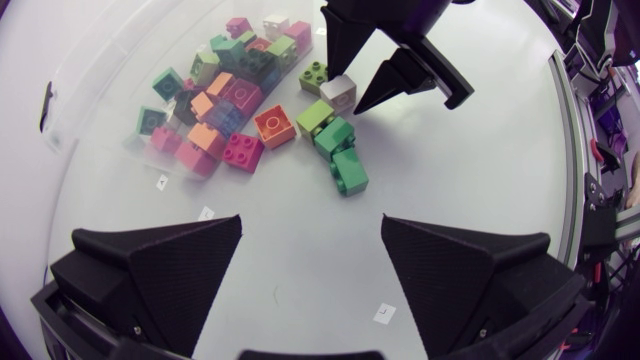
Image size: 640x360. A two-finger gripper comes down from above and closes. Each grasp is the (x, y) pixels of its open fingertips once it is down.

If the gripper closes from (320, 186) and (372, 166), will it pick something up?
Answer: Yes

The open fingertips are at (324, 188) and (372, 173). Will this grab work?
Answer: Yes

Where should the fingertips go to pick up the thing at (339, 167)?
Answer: [[323, 188], [370, 168]]

